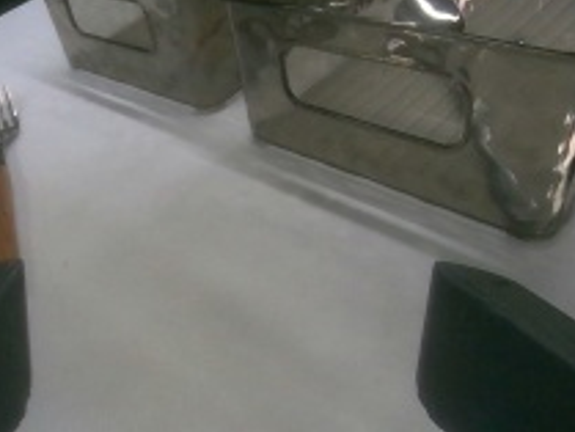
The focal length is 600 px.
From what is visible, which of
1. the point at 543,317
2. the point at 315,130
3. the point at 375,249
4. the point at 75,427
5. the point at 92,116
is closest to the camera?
the point at 543,317

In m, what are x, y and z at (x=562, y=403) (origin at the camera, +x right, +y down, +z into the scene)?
(0.032, 0.022, 0.077)

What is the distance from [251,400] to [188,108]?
0.20m

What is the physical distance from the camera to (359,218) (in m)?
0.26

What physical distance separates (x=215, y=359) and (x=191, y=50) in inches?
6.88

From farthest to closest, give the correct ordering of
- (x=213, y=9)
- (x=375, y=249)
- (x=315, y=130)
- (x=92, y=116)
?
(x=92, y=116) > (x=213, y=9) > (x=315, y=130) > (x=375, y=249)

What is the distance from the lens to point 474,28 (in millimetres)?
369

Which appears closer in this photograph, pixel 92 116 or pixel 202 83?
pixel 202 83

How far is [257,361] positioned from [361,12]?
227 mm

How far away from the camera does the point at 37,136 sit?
0.35 metres

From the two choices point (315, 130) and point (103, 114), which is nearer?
point (315, 130)

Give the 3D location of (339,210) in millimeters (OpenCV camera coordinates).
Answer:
(21, -2, 269)

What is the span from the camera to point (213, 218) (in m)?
0.28

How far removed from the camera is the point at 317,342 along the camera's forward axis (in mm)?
218

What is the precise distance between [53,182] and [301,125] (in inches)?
5.35

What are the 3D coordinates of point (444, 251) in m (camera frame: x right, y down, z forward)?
(0.058, 0.014, 0.245)

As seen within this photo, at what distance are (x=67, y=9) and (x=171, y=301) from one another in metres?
0.23

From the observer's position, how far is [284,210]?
274 millimetres

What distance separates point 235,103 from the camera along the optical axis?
34.6 cm

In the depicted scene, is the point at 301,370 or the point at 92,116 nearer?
the point at 301,370

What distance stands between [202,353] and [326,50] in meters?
0.13

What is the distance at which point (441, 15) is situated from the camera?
1.141ft

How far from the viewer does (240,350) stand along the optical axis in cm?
21.8
